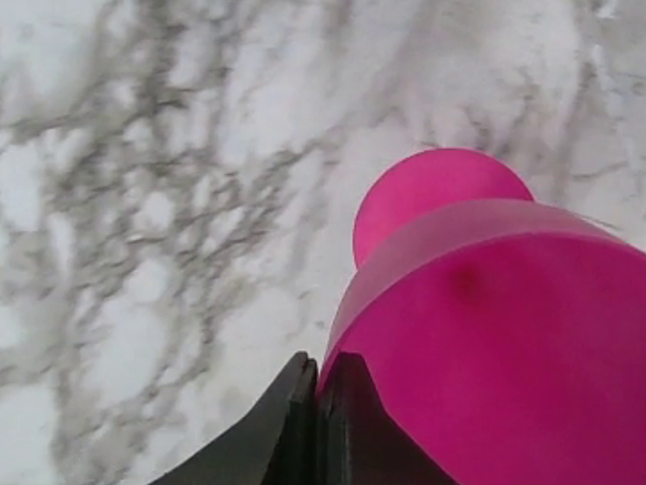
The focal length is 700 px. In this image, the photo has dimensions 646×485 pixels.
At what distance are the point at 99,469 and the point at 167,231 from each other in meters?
0.179

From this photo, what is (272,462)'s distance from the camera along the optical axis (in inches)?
3.42

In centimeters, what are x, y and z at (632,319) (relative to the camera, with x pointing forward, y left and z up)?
(15.7, -7.1, -1.8)

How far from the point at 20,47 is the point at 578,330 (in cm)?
37.9

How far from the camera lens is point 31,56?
428 millimetres

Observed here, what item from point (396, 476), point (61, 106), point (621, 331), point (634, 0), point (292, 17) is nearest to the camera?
point (396, 476)

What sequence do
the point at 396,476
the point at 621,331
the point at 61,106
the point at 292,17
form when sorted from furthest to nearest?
the point at 61,106 > the point at 292,17 > the point at 621,331 > the point at 396,476

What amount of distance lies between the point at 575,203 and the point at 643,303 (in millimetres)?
201

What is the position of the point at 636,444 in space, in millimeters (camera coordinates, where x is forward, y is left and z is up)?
(157, -73, -47)

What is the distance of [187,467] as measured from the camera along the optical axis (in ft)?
0.284

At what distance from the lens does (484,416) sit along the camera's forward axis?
0.185 m

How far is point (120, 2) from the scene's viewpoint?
402mm

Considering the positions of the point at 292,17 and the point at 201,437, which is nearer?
the point at 292,17

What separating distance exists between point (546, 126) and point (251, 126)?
156 millimetres

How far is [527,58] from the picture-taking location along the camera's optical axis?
1.107ft

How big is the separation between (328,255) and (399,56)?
112 millimetres

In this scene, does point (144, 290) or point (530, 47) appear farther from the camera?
point (144, 290)

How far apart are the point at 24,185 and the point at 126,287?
9.1cm

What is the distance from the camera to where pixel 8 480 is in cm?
50.3

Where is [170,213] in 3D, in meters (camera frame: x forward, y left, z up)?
(0.417, 0.089, 0.016)

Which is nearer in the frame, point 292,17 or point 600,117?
point 600,117

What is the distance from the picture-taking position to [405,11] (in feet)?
1.155

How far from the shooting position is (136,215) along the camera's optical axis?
0.425 m
